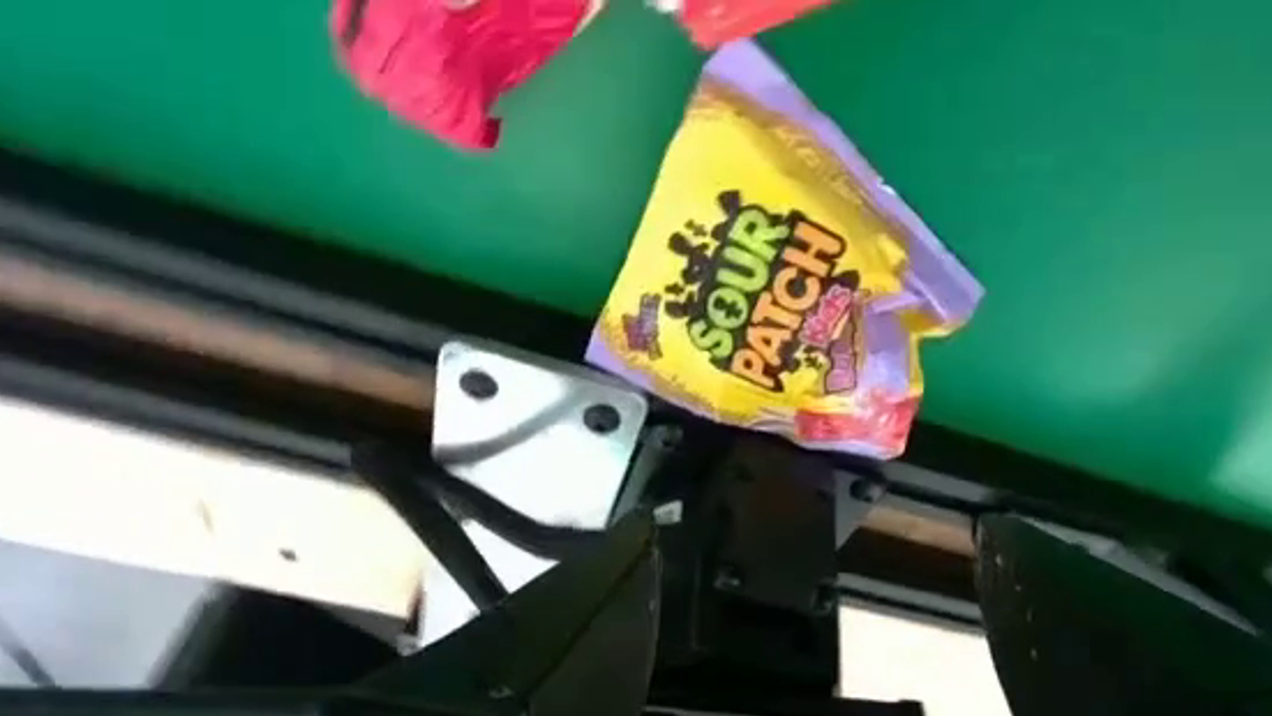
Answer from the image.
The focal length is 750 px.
[request] Give your best guess for how wide the crinkly yellow-and-purple packet is.
[reply] approximately 2.8 inches
